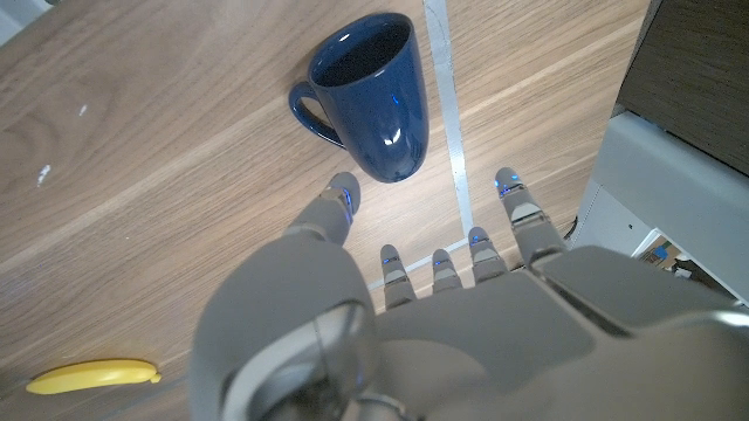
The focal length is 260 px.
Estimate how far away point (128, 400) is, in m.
0.578
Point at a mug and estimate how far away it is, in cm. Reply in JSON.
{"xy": [375, 96], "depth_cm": 17.9}
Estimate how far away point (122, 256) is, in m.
0.316
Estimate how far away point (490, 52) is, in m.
0.263
